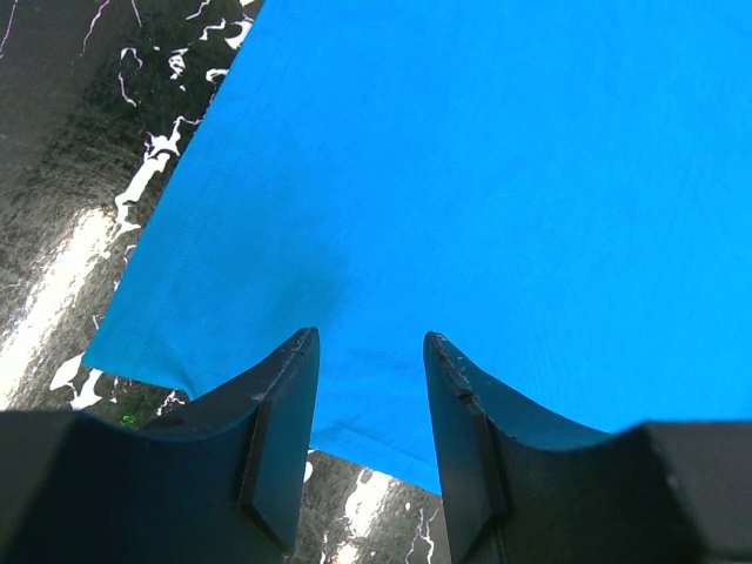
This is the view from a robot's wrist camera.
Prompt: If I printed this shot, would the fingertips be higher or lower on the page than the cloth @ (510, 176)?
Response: The fingertips are lower in the shot.

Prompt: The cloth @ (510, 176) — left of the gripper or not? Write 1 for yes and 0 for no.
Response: 0

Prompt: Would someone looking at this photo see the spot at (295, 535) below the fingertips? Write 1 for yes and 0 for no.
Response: 1.

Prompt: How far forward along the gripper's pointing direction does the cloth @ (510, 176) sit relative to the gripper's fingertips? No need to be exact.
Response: 13 cm or so.

